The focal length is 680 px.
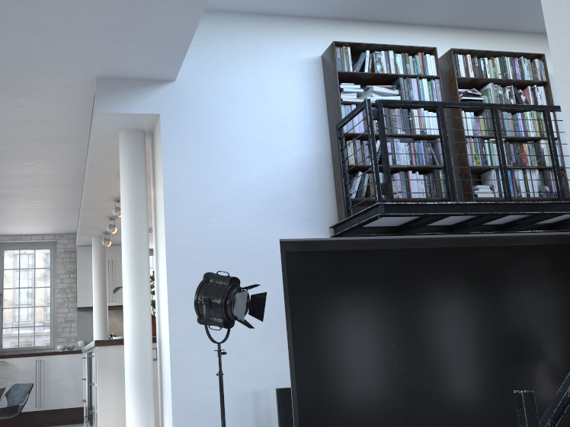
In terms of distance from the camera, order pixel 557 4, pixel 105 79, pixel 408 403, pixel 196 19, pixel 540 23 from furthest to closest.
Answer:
1. pixel 540 23
2. pixel 408 403
3. pixel 105 79
4. pixel 196 19
5. pixel 557 4

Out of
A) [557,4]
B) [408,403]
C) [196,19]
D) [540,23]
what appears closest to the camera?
[557,4]

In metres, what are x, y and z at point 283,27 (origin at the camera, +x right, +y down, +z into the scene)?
(-0.01, -1.72, 6.21)

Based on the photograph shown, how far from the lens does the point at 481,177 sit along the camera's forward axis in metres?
6.40

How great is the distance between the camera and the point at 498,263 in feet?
21.4

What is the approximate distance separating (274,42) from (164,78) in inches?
43.9

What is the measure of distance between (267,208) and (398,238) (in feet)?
4.26

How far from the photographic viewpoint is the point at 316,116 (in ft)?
20.1

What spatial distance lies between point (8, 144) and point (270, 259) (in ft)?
10.9

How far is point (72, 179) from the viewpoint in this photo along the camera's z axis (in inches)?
338

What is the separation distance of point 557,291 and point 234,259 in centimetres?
323

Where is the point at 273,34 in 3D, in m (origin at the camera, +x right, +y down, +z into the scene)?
(-0.11, -1.65, 6.16)

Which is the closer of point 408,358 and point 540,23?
point 408,358

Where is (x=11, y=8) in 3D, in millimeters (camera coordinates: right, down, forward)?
(-1815, -1358, 4339)

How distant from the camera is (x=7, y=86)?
5554 millimetres

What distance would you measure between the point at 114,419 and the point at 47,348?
229 inches

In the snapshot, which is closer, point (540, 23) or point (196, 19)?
point (196, 19)

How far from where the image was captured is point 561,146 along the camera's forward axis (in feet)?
21.4

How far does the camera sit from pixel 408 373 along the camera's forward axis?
6.00 meters

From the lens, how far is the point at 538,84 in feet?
22.0

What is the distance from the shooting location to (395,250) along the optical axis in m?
6.21

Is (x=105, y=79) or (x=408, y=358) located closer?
(x=105, y=79)

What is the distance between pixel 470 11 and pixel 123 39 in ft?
11.2
